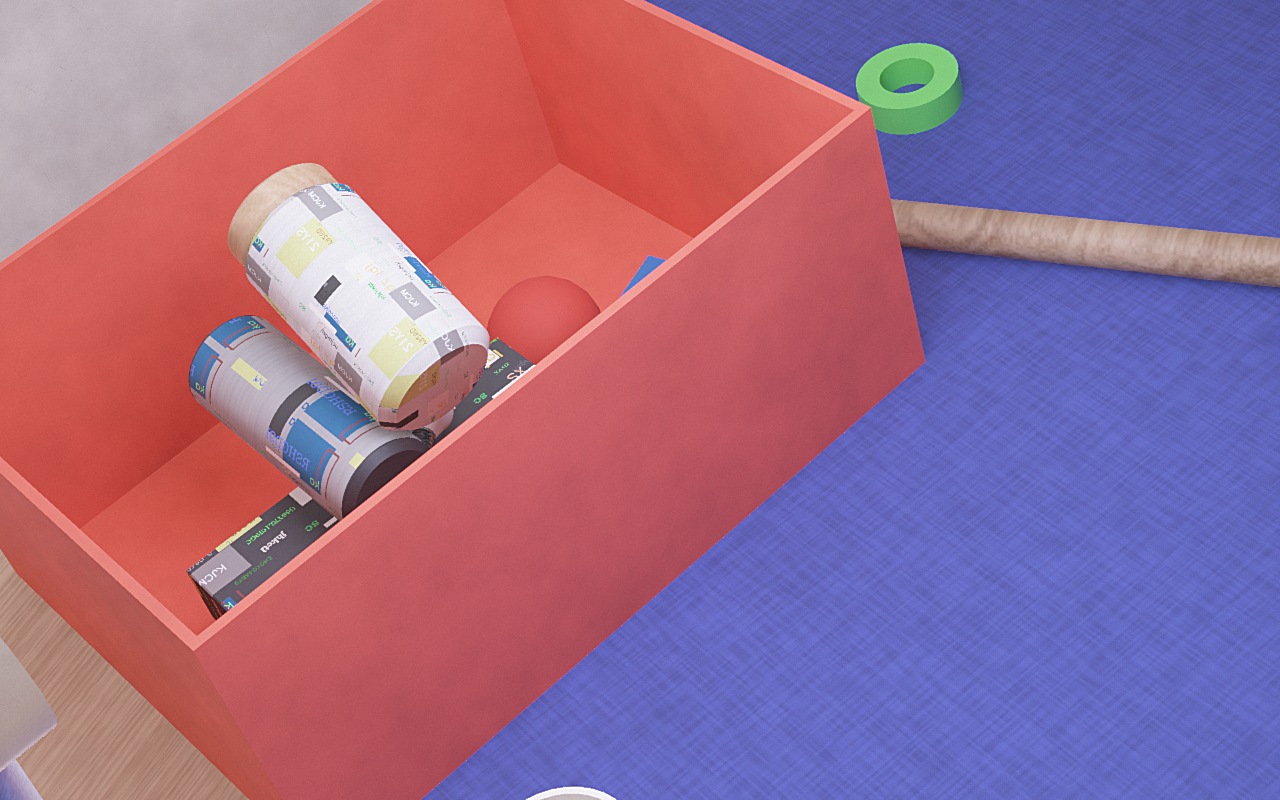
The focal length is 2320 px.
**Question:** Need depth of the jar at [358, 297] from the camera.
**Answer:** The jar at [358, 297] lies at roughly 1.05m from the camera.

**Question:** How far off is the can at [297, 414] from whoever took this picture?
**Answer:** The scene depth at the can at [297, 414] is 1.09m.

**Question:** Distance of the spot at [617, 219] from the lens?
**Answer:** The picture puts the spot at [617, 219] at a depth of 1.34m.

**Question:** How far does the camera sit from the spot at [668, 222]?
**Answer:** From the viewpoint of this photo, the spot at [668, 222] is 1.32m away.

**Question:** What's the camera's distance to the spot at [619, 289]?
**Answer:** The camera sees the spot at [619, 289] at a depth of 1.29m.

**Question:** The spot at [333, 431]: more than 2m from the lens or not?
**Answer:** No

